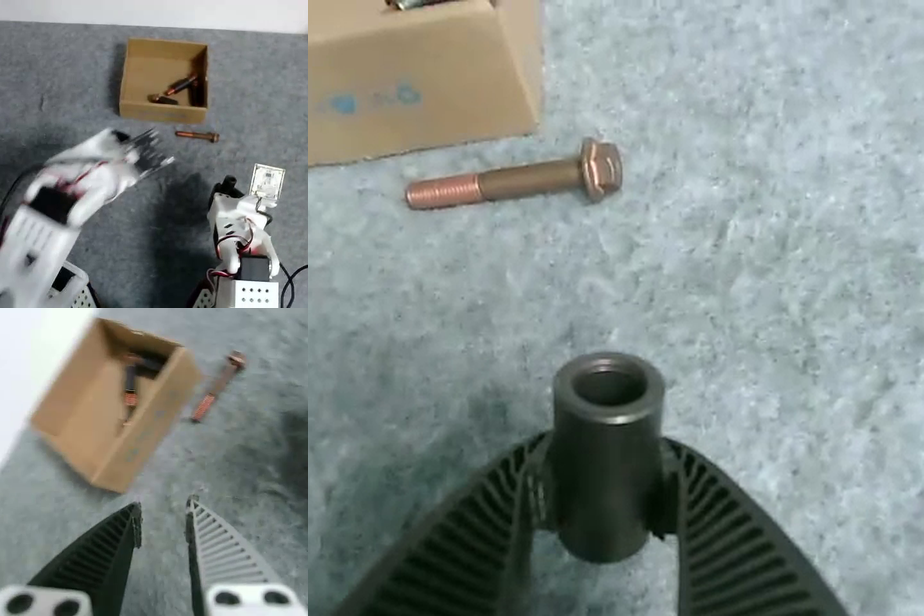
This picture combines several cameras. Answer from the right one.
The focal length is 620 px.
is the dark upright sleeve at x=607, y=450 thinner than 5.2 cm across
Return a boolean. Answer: True
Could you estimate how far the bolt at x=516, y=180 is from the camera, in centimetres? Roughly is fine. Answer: 21 cm
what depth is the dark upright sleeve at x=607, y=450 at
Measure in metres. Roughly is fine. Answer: 0.11 m
